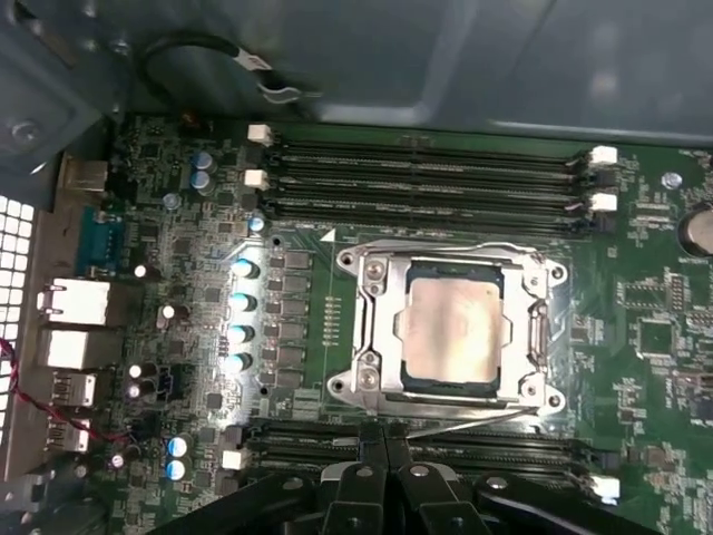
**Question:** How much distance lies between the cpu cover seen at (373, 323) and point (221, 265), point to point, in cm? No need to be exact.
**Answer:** roughly 7 centimeters

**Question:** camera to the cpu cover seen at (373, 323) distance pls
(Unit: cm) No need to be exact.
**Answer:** roughly 19 centimeters

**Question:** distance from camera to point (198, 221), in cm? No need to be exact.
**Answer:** roughly 20 centimeters

